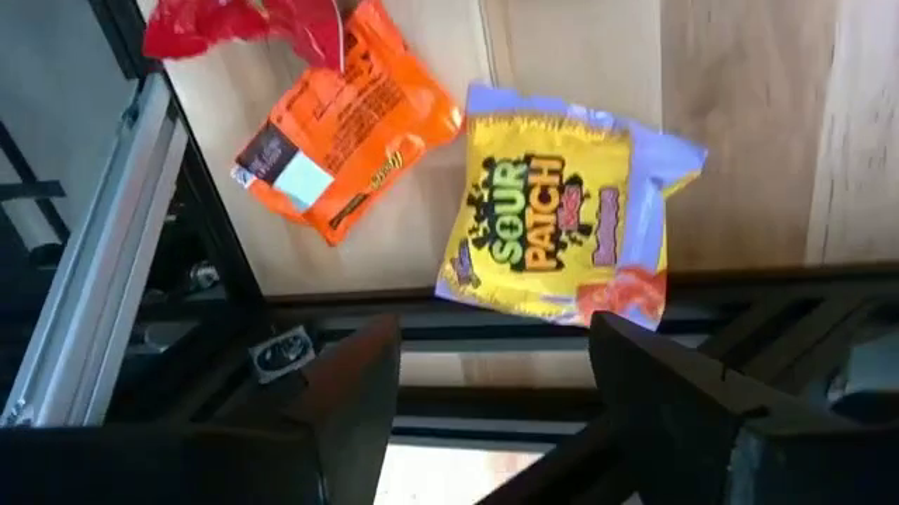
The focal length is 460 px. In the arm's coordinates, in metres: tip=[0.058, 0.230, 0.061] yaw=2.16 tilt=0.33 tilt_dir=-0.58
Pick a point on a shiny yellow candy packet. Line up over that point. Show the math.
Shiny yellow candy packet: at (563, 223)
Where the gripper would land: (535, 242)
Error right in the picture: about 0.009 m
Error up in the picture: about 0.007 m
Picture right, in the arm's axes = (cos(yaw), sin(yaw)) = (cos(2.16), sin(2.16)) = (-0.556, 0.831)
Picture up, in the arm's axes = (-sin(yaw), cos(yaw)) = (-0.831, -0.556)
Move = error right * picture right + error up * picture up = 0.009 * (-0.556, 0.831) + 0.007 * (-0.831, -0.556) = (-0.011, 0.004) m
New position = tip + move = (0.058, 0.230) + (-0.011, 0.004) = (0.047, 0.234) m
Distance to move = sqrt((-0.011)^2 + 0.004^2) = 0.012 m
Already lined up (within 0.02 m)? 0.012 < 0.02, so yes
